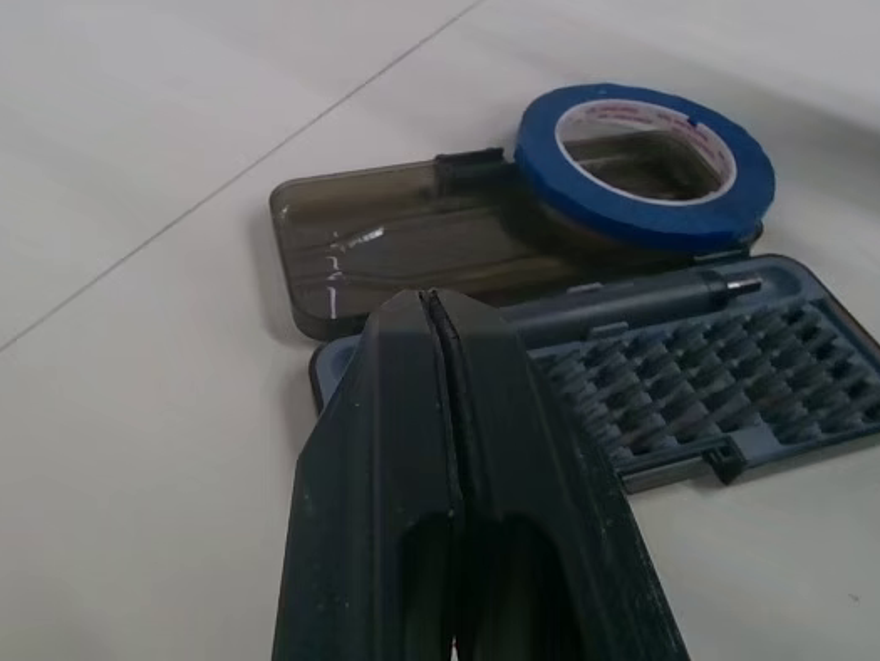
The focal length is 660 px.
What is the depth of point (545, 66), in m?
0.394
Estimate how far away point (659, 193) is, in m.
0.303
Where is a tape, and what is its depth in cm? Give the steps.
Location: (706, 223)
Opposite edges: (520, 132), (772, 202)
Apparent size = sqrt((772 - 520)^2 + (202 - 132)^2) = 262 px
True size ≈ 11.2 cm
Depth = focal length * true size / apparent size = 660 * 11.2 / 262 = 28.2 cm
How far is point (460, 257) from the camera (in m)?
0.277
